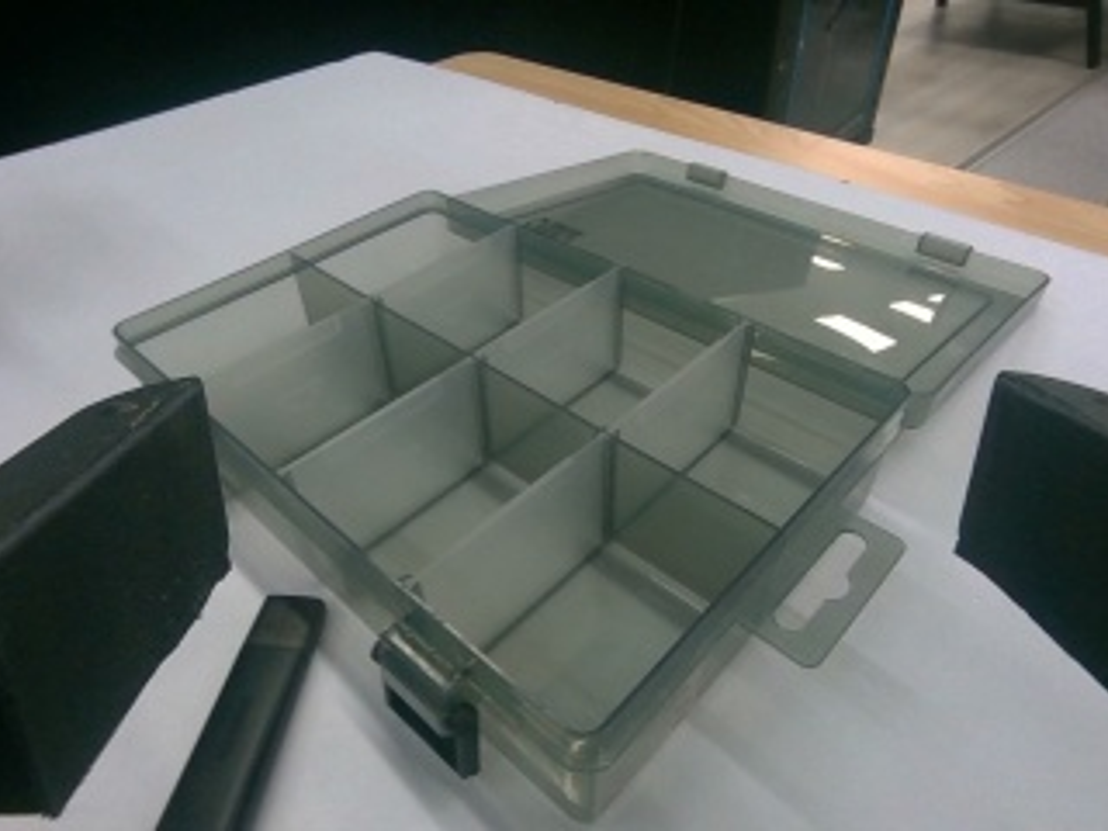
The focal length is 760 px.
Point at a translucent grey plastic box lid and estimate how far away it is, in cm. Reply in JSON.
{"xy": [888, 296], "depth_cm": 29.8}
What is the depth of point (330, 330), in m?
0.229
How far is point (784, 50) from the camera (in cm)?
139.0
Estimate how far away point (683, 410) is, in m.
0.209
